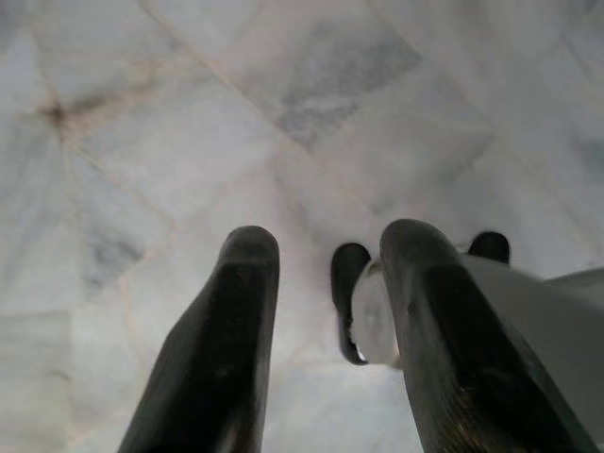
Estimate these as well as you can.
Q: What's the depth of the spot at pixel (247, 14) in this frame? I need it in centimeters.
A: About 61.8 centimeters from the camera.
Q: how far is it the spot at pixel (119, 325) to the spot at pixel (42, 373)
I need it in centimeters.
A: Somewhere around 15.0 centimeters.
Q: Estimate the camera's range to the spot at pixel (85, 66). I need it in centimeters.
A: Roughly 61.5 centimeters from the viewpoint.
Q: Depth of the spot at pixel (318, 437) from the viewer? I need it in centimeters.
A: 64.0 centimeters or so.
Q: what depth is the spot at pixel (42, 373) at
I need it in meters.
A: Close to 0.631 meters.
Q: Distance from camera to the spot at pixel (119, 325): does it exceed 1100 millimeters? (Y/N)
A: N
